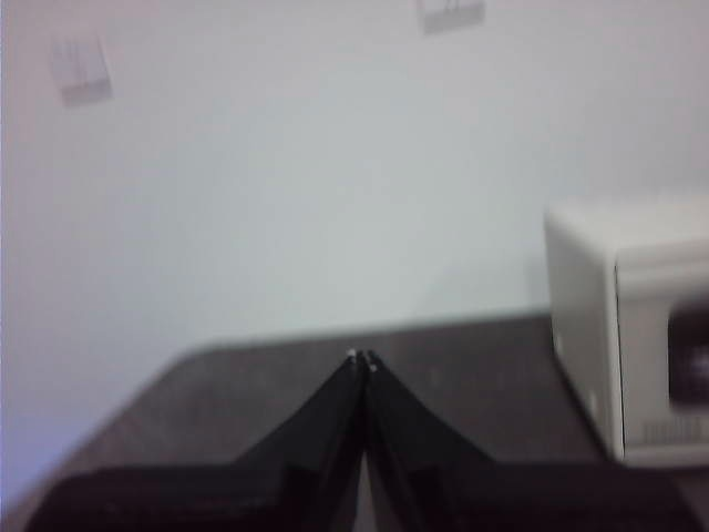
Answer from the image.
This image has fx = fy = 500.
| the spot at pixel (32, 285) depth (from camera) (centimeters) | 87.9 |
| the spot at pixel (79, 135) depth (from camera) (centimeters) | 81.2 |
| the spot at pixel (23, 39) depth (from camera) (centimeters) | 78.6 |
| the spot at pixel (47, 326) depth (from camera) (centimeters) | 89.6 |
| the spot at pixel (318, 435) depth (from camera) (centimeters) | 8.8 |
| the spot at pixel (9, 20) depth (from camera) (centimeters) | 78.3 |
